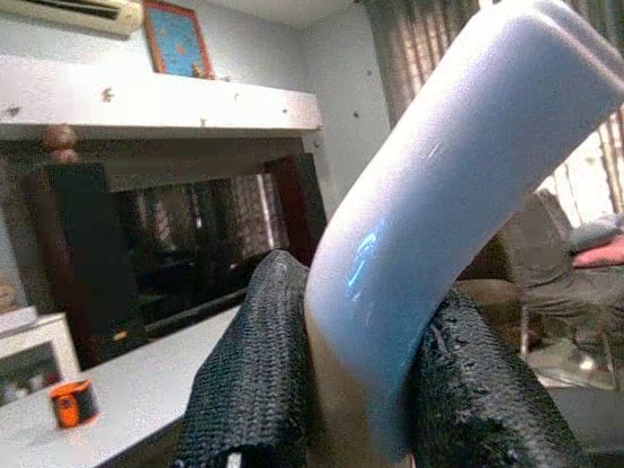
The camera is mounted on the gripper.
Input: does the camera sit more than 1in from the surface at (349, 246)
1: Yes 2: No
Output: 1: Yes
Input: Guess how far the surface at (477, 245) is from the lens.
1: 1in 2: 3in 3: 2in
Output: 2: 3in
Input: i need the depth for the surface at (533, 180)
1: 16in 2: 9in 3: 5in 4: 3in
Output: 4: 3in
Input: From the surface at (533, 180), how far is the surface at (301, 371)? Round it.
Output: 2in
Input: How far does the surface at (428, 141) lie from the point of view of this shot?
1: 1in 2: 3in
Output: 2: 3in
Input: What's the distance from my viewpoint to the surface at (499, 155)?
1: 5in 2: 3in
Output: 2: 3in
